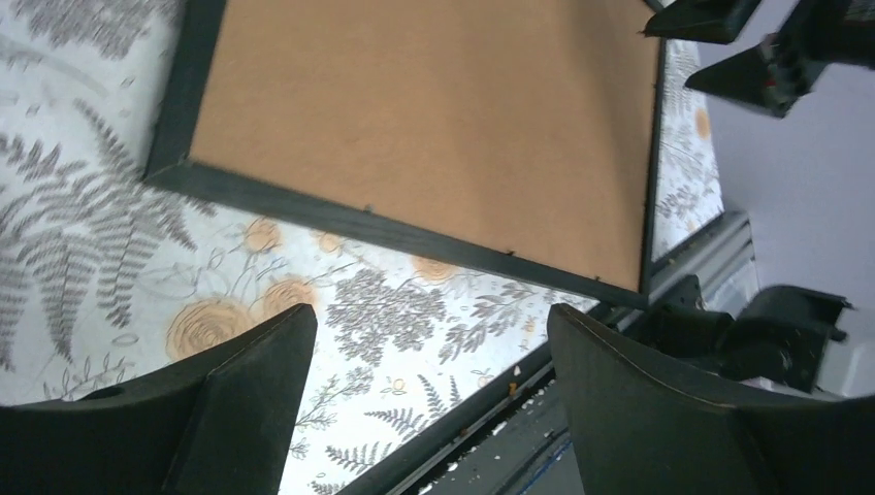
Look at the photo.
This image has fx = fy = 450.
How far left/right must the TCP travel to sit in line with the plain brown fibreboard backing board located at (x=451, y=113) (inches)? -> right by 0.4
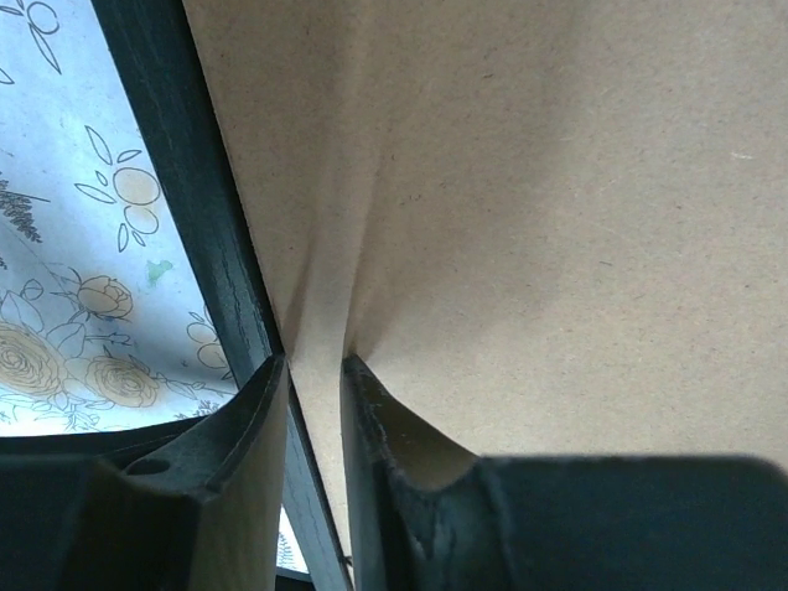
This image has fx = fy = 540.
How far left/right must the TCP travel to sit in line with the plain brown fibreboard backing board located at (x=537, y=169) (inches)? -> right by 1.8
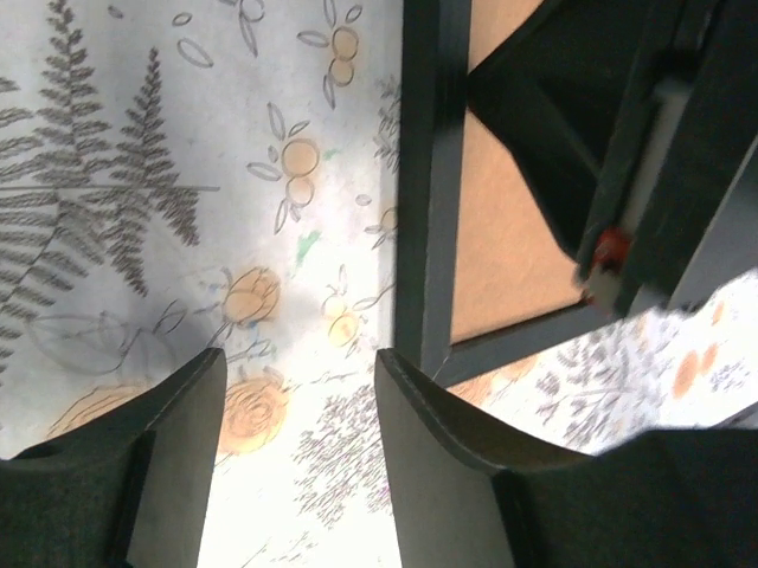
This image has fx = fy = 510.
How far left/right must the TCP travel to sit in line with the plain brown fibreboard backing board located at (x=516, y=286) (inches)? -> right by 3.5
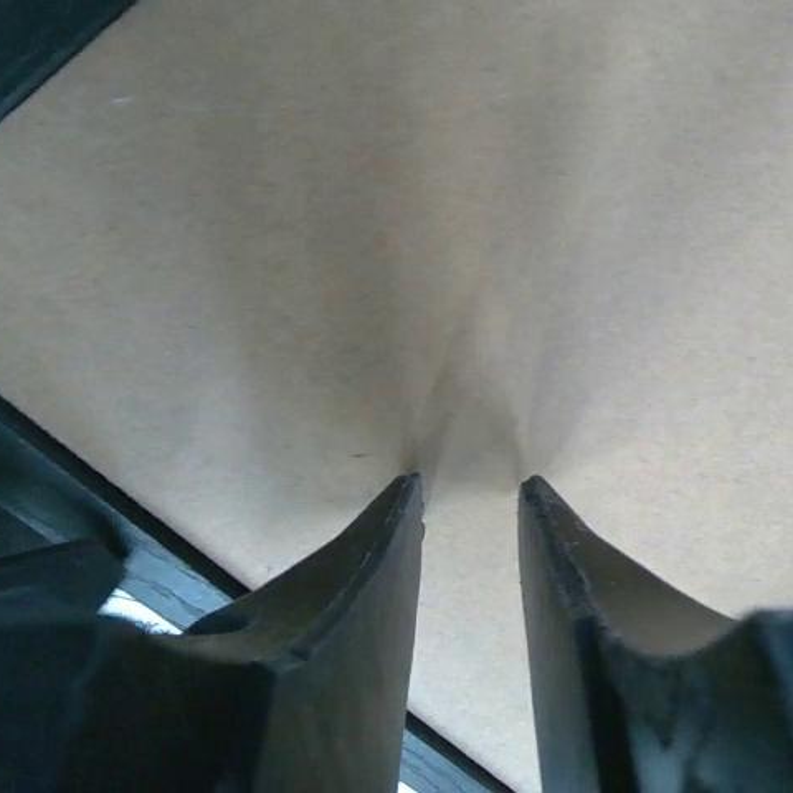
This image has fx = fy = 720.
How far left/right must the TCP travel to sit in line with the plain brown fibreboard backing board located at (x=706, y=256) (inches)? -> right by 1.8
